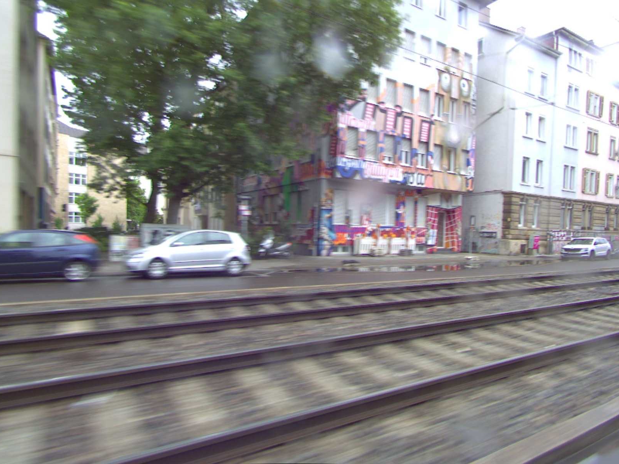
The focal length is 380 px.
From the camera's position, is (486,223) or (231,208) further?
(231,208)

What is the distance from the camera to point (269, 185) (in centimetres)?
2739

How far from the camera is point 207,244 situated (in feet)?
41.5

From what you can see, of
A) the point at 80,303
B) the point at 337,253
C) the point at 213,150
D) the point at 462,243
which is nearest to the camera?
the point at 80,303

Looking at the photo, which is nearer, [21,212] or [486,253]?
[21,212]

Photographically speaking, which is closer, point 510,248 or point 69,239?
point 69,239

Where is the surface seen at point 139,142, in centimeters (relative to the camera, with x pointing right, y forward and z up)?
(-924, 2034, 466)

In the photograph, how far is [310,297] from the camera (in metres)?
8.14

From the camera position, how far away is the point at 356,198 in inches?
935

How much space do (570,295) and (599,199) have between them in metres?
34.3

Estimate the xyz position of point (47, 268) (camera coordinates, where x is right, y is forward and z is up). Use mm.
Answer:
(-7254, 10273, -965)

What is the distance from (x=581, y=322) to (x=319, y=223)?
16.0m

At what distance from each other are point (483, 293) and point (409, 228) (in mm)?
17383

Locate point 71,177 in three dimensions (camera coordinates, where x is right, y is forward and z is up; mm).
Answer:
(-49059, 76933, 10886)

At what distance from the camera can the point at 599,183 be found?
36.1 m

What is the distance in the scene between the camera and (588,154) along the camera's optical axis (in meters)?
34.6

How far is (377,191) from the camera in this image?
80.9 feet

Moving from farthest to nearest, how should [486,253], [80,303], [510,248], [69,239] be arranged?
[510,248] > [486,253] > [69,239] > [80,303]

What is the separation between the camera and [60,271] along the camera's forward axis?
34.7 feet

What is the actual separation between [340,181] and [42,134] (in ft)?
82.3

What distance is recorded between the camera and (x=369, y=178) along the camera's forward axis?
2301 cm

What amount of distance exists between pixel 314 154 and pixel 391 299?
52.7 ft

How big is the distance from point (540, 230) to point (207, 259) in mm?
28560
